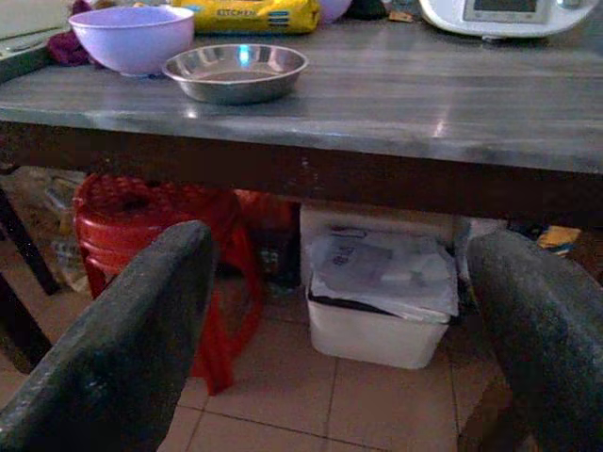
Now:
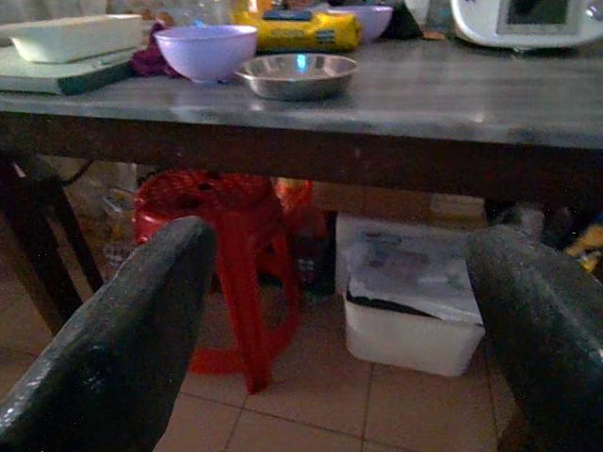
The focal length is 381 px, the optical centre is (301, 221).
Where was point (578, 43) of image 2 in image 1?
[548, 33]
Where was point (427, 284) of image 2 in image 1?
[391, 282]
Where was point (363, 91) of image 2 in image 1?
[314, 91]
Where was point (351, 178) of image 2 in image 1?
[300, 190]
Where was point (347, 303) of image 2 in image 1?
[309, 302]
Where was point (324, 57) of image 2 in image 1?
[270, 49]
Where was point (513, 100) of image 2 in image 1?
[475, 106]
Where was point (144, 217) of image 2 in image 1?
[83, 218]
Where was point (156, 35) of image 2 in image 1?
[71, 20]
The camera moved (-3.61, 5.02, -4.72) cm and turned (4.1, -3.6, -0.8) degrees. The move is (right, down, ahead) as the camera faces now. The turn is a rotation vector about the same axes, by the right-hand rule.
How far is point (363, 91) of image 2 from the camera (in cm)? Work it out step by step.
Match in image 1: (314, 91)
Lens distortion: small
With the camera's turn undone = (314, 91) rotated by (-4.1, 3.6, 0.8) degrees = (339, 121)
Disparity in y = 121 - 91 = 30 px
Pixels from centre = 121 - 221 = -100 px
Depth = (focal length * move down - pixels from centre * move ahead) / disparity = (381 * 5.02 - (-100) * (-4.72)) / 30 = (1912.62 - 472) / 30 = 1440.62 / 30 = 48.0 cm
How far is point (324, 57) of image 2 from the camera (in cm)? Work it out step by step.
Match in image 1: (270, 49)
Lens distortion: small
With the camera's turn undone = (270, 49) rotated by (-4.1, 3.6, 0.8) degrees = (297, 81)
Disparity in x = 297 - 324 = -27 px
Pixels from centre = 297 - 301 = -4 px
Depth = (focal length * move right - pixels from centre * move ahead) / disparity = (381 * (-3.61) - (-4) * (-4.72)) / (-27) = (-1375.41 - 18.88) / (-27) = -1394.29 / (-27) = 51.6 cm
